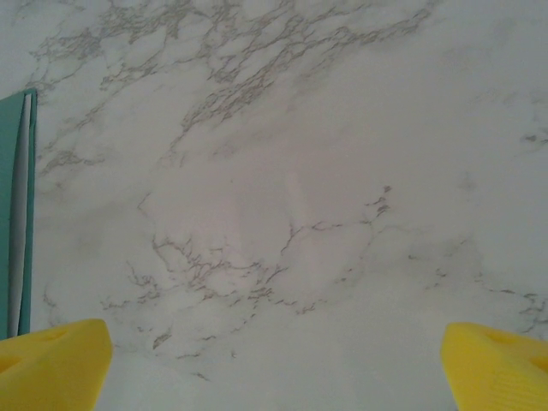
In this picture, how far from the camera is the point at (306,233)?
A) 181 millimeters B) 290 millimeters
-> A
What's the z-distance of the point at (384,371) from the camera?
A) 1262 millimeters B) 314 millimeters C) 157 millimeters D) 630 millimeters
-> C
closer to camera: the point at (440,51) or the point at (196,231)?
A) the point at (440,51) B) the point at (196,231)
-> A
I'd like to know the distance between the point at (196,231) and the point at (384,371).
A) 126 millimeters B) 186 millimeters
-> A
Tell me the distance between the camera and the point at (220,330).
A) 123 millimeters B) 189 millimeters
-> B
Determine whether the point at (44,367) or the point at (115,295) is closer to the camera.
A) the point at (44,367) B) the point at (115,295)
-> A
